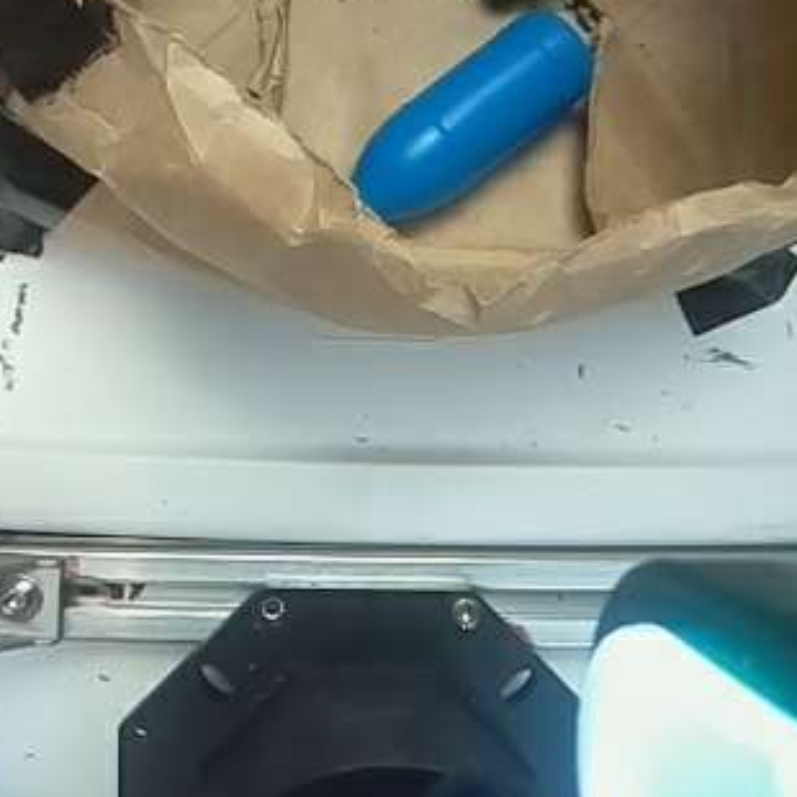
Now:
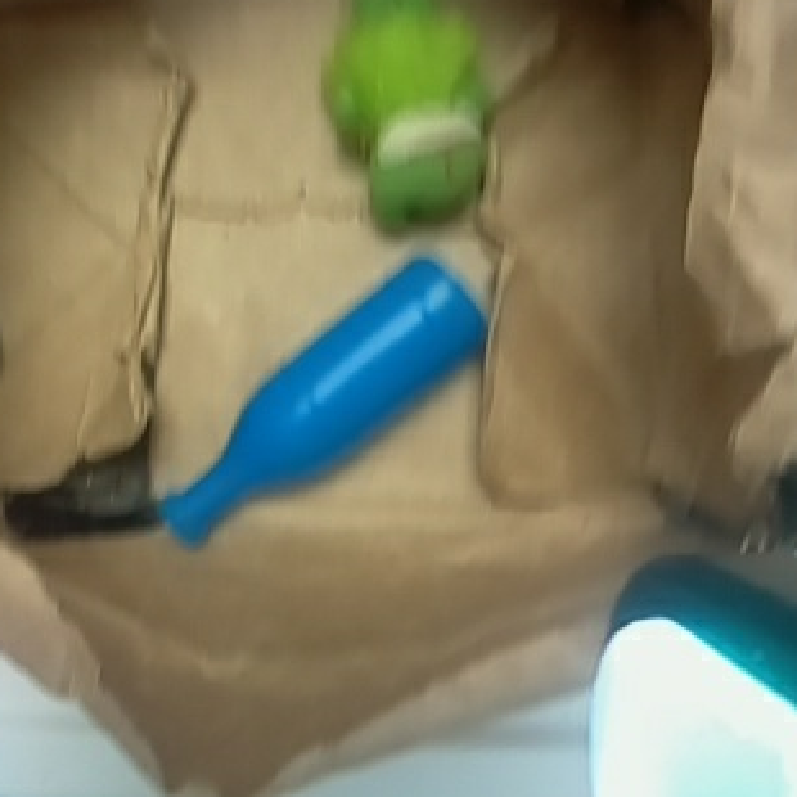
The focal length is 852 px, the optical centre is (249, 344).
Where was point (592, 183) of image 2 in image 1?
out of view
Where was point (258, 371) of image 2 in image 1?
[373, 124]
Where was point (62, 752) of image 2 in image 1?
[181, 480]
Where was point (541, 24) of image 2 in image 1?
out of view
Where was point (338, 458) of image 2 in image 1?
[449, 202]
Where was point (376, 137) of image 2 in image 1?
out of view
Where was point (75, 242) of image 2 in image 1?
[202, 0]
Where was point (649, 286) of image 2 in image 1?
[728, 60]
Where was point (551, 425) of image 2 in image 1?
[644, 176]
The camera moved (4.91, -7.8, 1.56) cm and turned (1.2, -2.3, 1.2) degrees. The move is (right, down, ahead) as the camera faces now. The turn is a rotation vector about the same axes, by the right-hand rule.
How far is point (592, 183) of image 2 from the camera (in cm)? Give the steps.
Same point in image 1: out of view, so can't triangulate
Estimated depth ≈ 26.7 cm
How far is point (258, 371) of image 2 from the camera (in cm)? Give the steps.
Same point in image 1: (373, 124)
Lens distortion: small
Corrected for the turn = (373, 124) rotated by (-1.2, 2.3, -1.2) degrees = (403, 139)
Disparity in y = 139 - 371 = -232 px
Pixels from centre = 139 - 344 = -205 px
Depth = (focal length * move down - pixels from centre * move ahead) / disparity = (852 * (-7.8) - (-205) * 1.56) / (-232) = (-6645.6 - (-319.8)) / (-232) = -6325.8 / (-232) = 27.3 cm
